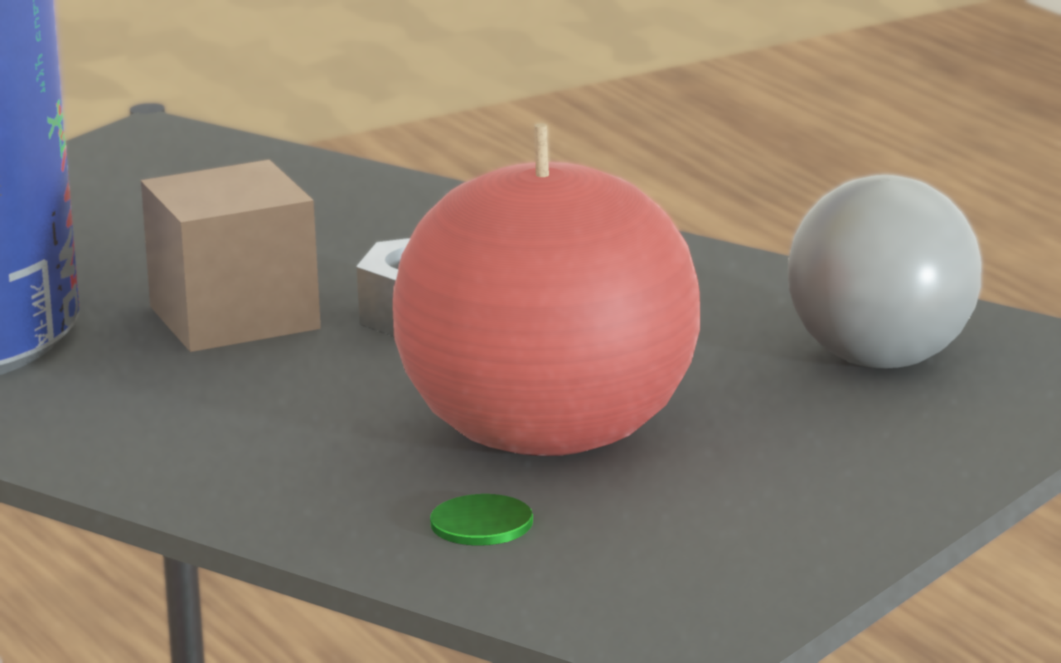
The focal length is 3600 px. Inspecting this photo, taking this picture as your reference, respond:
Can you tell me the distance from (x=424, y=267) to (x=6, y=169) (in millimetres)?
102

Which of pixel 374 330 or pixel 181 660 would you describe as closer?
pixel 374 330

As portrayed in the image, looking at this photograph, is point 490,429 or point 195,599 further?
point 195,599

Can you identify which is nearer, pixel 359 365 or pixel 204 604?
pixel 359 365

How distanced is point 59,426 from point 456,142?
3.088 feet

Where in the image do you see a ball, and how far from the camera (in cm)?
(884,271), 72.1 cm

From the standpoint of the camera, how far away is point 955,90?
1710mm

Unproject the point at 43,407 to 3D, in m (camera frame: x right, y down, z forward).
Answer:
(-0.100, 0.016, 0.739)

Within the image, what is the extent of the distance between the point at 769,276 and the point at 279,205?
0.368 feet

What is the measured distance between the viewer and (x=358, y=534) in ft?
2.22

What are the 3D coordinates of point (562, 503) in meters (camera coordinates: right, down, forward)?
(0.006, 0.033, 0.687)

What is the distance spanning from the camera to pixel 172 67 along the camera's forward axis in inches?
185.47

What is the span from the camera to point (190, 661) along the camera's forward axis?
3.191ft

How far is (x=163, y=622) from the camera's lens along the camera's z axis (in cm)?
121.0

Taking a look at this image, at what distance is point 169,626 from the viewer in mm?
971

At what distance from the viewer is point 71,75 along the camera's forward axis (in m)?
4.69

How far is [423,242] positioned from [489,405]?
35mm

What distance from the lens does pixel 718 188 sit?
1.59 m
